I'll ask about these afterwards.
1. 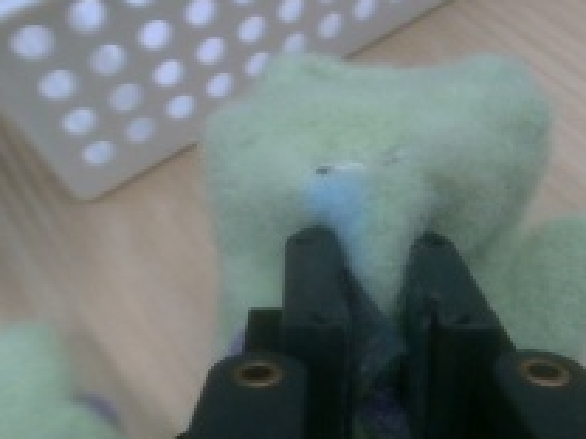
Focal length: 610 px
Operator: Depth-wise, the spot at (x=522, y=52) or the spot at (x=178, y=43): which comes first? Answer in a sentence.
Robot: The spot at (x=178, y=43) is closer.
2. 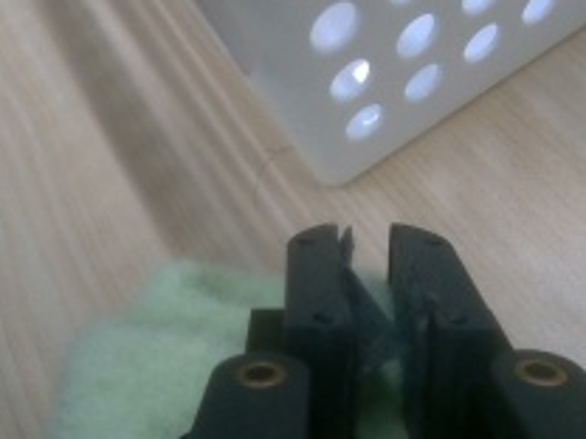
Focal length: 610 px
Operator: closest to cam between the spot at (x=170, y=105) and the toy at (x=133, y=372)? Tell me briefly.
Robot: The toy at (x=133, y=372).
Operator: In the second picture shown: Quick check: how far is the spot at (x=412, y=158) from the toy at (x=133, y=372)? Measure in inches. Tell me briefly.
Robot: Roughly 3.2 inches.
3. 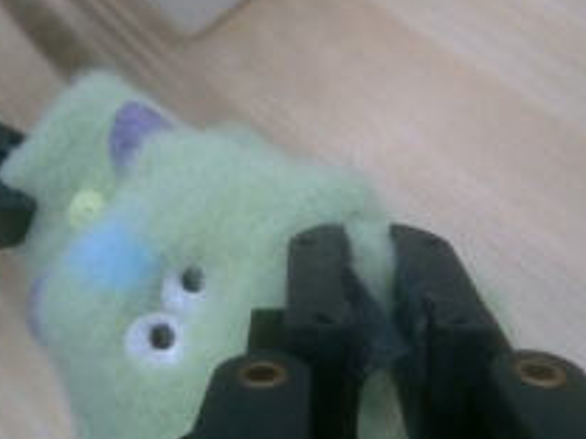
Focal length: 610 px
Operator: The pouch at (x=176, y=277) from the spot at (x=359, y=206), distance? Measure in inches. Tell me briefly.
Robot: roughly 1.3 inches
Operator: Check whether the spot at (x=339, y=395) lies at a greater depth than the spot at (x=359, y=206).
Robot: no
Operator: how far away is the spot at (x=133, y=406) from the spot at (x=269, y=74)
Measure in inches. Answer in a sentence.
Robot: My estimate is 5.1 inches.
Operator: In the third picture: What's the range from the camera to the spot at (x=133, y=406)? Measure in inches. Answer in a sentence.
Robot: That's 3.9 inches.
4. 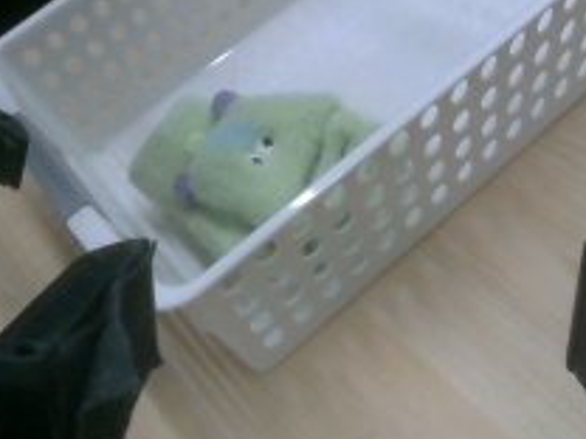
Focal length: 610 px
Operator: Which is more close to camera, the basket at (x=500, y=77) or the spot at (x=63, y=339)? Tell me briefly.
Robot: The spot at (x=63, y=339), by the look of it.
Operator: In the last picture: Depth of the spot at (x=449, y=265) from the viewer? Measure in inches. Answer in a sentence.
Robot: The depth is 10.0 inches.
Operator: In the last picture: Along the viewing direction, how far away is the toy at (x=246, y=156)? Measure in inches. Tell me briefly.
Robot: About 10.1 inches from the camera.
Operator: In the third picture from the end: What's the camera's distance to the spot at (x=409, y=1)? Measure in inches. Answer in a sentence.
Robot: That's 4.2 inches.
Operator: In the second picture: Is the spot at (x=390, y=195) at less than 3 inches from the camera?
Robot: no
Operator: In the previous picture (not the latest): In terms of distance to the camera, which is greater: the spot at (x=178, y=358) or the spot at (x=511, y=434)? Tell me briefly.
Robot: The spot at (x=178, y=358), by depth.
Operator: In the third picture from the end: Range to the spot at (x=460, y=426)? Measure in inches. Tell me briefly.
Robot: 3.0 inches or so.
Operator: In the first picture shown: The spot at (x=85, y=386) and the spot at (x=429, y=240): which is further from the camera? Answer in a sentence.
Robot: The spot at (x=85, y=386) is more distant.
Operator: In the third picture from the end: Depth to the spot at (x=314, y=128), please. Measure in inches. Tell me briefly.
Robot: Around 4.8 inches.
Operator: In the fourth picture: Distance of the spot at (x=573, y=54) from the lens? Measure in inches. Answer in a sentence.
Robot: It's about 9.6 inches away.
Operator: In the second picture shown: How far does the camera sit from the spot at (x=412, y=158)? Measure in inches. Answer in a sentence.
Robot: The spot at (x=412, y=158) sits about 5.8 inches away.
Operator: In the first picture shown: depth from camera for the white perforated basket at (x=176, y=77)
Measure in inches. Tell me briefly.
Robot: 7.4 inches.
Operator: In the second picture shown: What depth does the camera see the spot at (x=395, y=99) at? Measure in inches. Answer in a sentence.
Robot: It's roughly 5.0 inches from the lens.
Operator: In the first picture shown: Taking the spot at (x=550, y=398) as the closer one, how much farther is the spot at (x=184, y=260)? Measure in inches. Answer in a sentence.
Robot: The spot at (x=184, y=260) sits 5.1 inches further back.
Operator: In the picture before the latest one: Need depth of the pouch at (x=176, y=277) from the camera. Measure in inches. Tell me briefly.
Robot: 4.0 inches.
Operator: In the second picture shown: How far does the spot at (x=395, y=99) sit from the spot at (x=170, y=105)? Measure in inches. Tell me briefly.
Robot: approx 3.0 inches
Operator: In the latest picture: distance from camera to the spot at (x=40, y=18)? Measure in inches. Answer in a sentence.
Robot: It's about 12.5 inches away.
